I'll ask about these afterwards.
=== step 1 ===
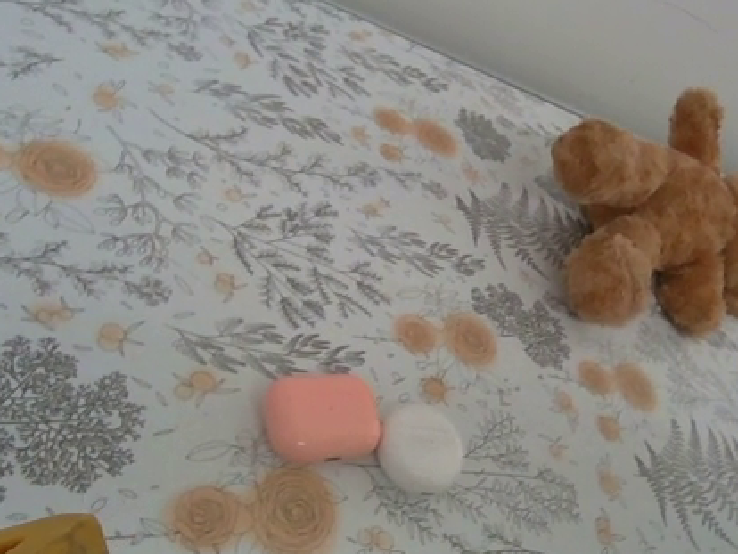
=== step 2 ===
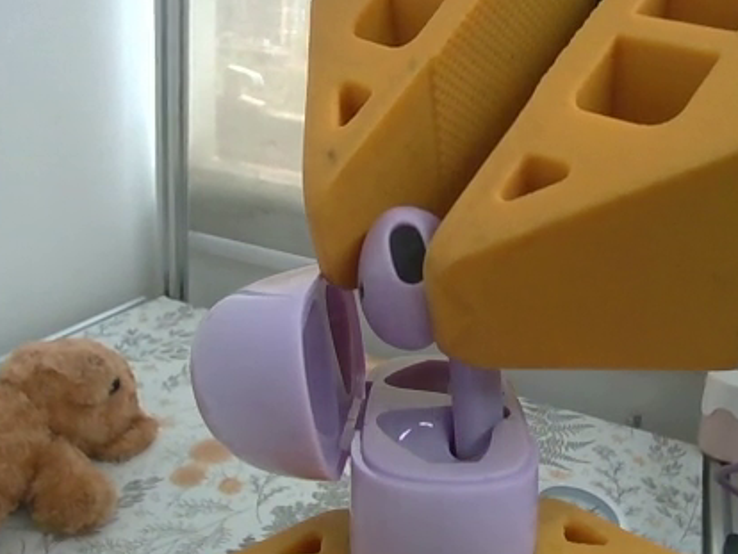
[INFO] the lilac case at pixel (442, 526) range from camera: 6.6 cm
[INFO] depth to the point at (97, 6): 84.1 cm
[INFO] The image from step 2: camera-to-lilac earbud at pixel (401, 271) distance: 7.2 cm
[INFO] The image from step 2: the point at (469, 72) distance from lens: 8.4 cm
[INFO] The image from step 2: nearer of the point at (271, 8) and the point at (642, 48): the point at (642, 48)
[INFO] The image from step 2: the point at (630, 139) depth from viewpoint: 6.1 cm
